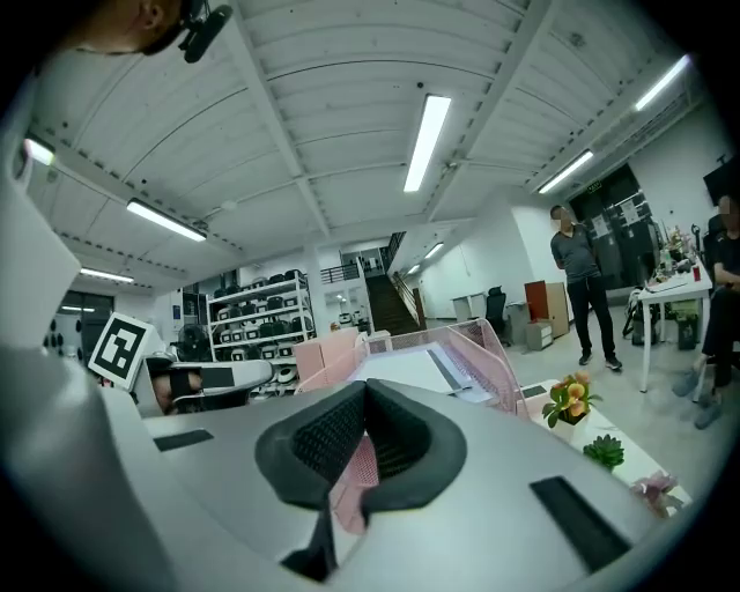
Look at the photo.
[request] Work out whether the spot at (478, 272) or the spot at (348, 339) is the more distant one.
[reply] The spot at (478, 272).
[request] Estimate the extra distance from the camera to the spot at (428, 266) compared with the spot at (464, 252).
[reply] Roughly 1.64 m.
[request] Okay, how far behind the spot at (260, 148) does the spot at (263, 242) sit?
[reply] Roughly 1.83 m.
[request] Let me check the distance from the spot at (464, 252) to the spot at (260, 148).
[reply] Roughly 4.35 m.
